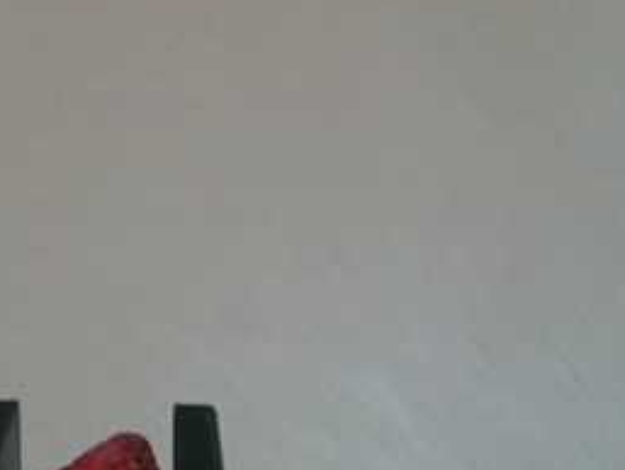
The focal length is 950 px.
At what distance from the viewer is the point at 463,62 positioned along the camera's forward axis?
30.7 centimetres

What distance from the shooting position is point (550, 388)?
0.287 meters

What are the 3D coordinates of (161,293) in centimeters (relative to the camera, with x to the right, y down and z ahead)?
(-4.0, 1.5, 25.0)

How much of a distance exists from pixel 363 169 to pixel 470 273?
0.141 feet

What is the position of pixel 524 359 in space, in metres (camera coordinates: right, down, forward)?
(0.059, 0.034, 0.287)

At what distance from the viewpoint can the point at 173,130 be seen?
0.867 feet

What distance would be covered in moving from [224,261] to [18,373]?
0.063 meters

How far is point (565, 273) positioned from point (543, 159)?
3.6 cm

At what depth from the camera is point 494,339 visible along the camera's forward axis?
0.935 ft

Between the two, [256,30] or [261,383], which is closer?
[261,383]

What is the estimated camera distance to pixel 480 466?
0.273 metres

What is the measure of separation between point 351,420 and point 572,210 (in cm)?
10.0

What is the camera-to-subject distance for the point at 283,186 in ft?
0.893

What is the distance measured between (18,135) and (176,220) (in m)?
0.049

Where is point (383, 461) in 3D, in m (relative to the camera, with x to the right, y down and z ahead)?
(0.017, 0.059, 0.262)

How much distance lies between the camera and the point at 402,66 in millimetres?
298

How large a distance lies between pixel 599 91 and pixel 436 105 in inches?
2.41

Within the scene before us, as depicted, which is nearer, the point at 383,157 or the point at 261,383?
the point at 261,383

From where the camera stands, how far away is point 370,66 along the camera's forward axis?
294 millimetres

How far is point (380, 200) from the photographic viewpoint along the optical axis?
0.283 metres
